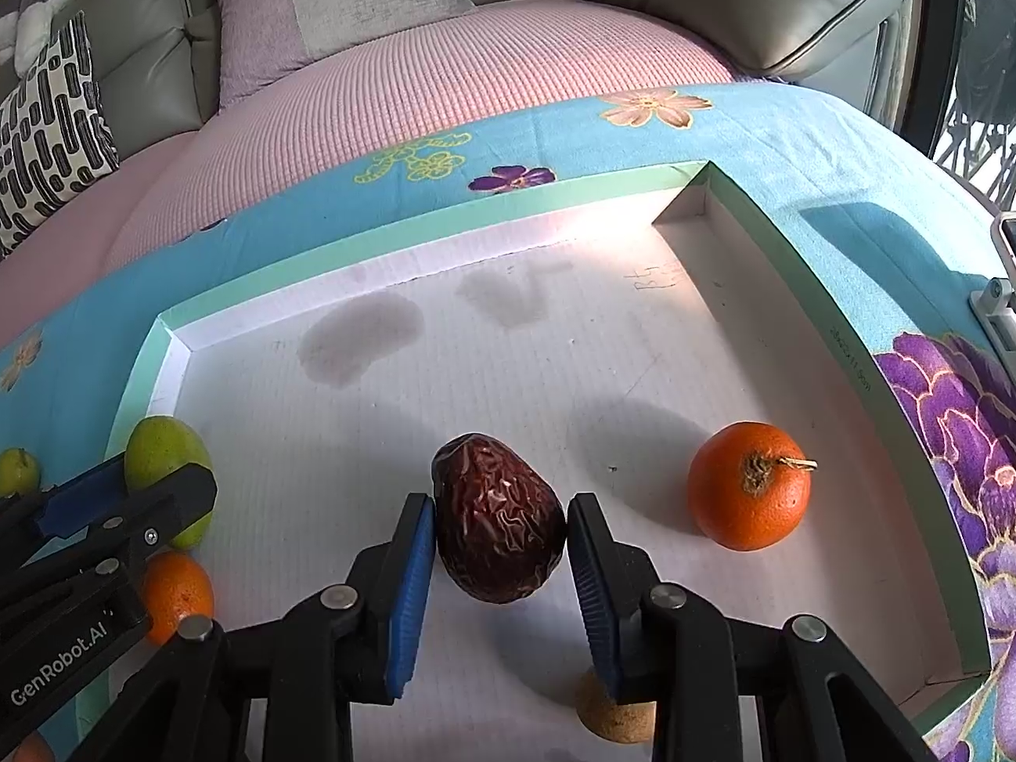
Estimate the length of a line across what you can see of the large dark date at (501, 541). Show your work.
Actual span ≈ 4.1 cm
Edges: (495, 439), (505, 602)
Apparent span = √((505 - 495)² + (602 - 439)²) = 163 px
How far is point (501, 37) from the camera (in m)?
0.41
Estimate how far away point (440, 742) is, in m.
0.11
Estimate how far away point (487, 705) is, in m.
0.11
